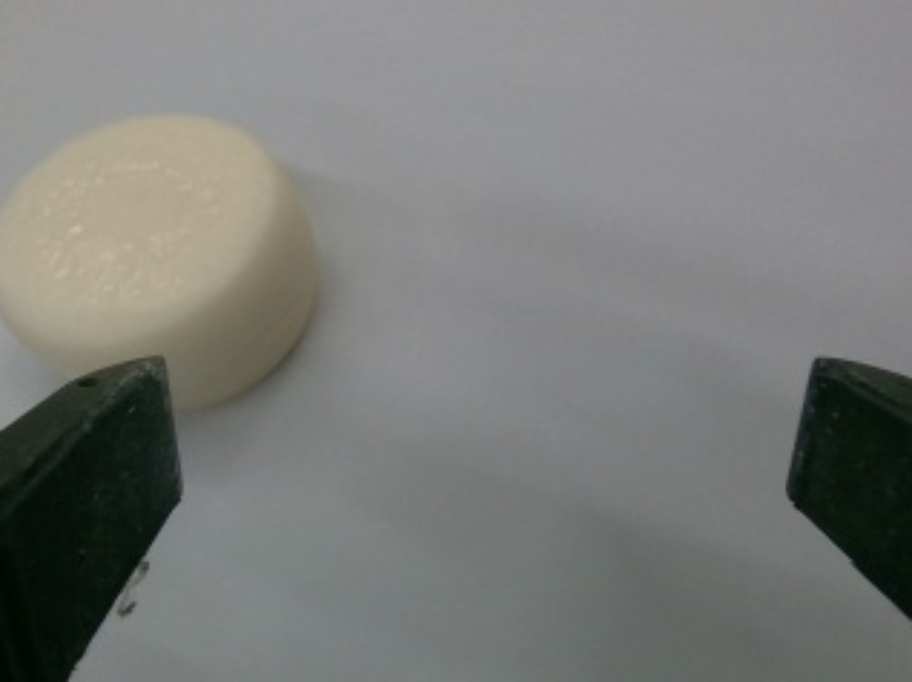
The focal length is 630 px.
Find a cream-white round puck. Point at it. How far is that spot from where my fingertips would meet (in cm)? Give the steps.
Where the fingertips would meet: pixel (481, 379), depth ≈ 11.2 cm
Cream-white round puck: pixel (153, 250), depth ≈ 11.9 cm
Forward = object depth - fingertip depth = 11.9 - 11.2 = 0.7 cm
Right of the fingertips ≈ -6.2 cm
Down from the fingertips ≈ -2.4 cm
Distance = sqrt(forward^2 + right^2 + down^2) = sqrt(0.7^2 + (-6.2)^2 + (-2.4)^2) = 6.7 cm
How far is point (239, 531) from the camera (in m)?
0.128
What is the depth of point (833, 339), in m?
0.141
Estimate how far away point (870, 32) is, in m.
0.184
